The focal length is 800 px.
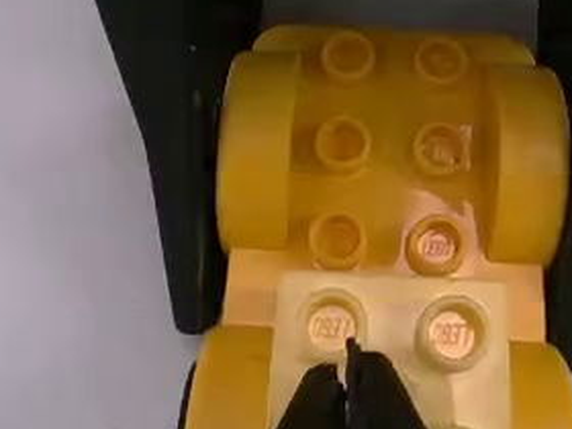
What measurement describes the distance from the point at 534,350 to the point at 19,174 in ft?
0.335

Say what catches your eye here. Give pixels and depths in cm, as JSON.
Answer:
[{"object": "pale block", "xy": [395, 329], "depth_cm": 11.3}]

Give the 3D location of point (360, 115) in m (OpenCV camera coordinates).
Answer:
(0.012, -0.015, 0.123)

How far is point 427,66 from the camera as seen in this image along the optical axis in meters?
0.123

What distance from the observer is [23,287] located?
0.154 metres

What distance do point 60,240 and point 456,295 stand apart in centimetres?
7.9

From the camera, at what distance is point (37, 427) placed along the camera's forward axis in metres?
0.146

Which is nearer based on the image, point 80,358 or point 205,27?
point 205,27

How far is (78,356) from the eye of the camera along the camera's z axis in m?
0.149

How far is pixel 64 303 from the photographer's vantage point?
0.499 feet

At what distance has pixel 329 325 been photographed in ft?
0.372

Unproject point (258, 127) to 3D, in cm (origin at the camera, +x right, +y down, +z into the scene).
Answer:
(-0.4, -1.3, 11.7)

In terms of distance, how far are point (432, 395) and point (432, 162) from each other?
0.034 metres

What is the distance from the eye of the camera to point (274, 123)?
11.7 cm

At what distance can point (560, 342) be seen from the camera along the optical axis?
0.429ft

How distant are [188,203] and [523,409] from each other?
0.188ft

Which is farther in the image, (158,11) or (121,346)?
(121,346)
